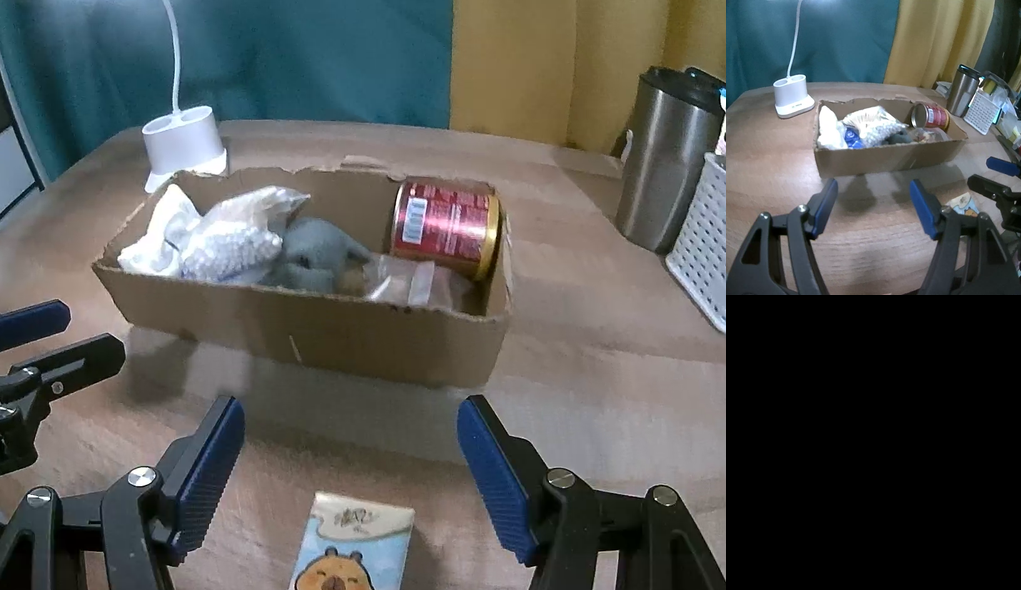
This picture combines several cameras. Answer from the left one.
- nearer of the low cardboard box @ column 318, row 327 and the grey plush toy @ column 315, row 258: The low cardboard box
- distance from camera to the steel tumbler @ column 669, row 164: 9in
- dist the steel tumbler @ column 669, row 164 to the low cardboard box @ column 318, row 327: 12in
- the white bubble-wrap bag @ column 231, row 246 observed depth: 9in
